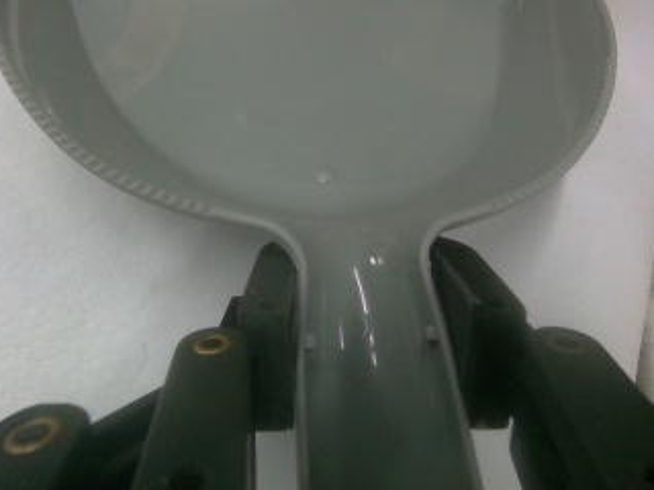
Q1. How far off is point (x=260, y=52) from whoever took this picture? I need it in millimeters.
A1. 144 millimeters

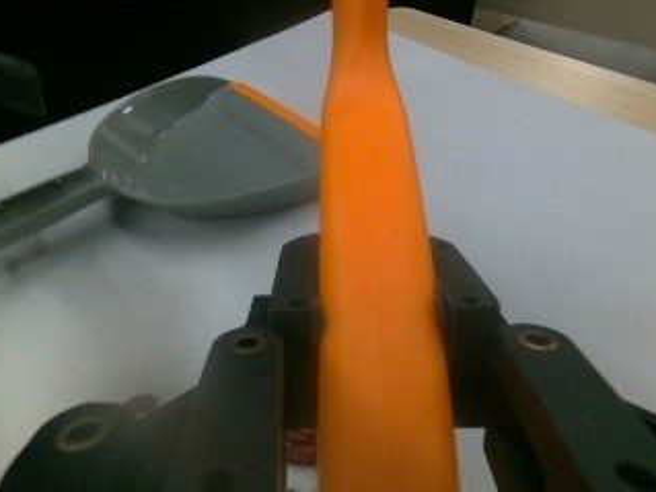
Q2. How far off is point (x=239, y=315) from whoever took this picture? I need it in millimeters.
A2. 229 millimeters

